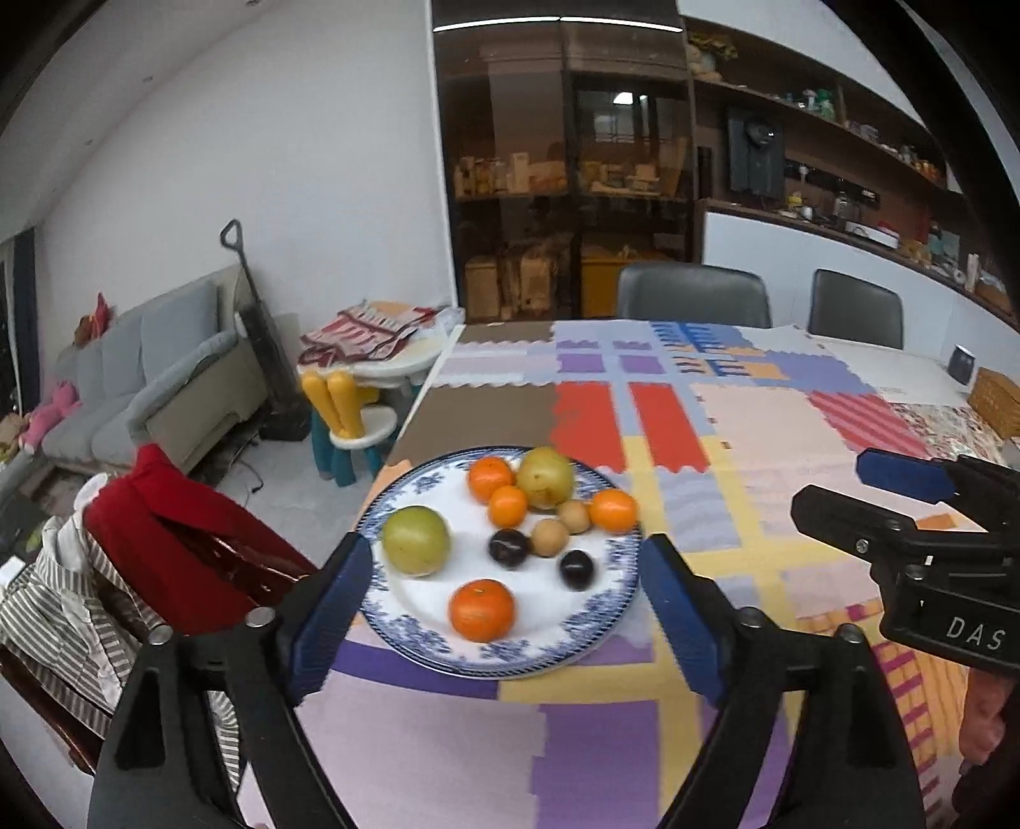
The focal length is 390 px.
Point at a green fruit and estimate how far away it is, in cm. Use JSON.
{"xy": [416, 541], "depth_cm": 24.2}
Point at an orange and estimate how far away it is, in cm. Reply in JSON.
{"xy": [482, 609], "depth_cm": 20.6}
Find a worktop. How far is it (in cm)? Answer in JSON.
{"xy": [734, 511], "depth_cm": 29.1}
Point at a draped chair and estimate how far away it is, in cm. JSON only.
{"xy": [185, 542], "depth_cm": 30.7}
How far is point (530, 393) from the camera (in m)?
0.481
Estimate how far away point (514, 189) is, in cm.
114.1
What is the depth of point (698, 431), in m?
0.390
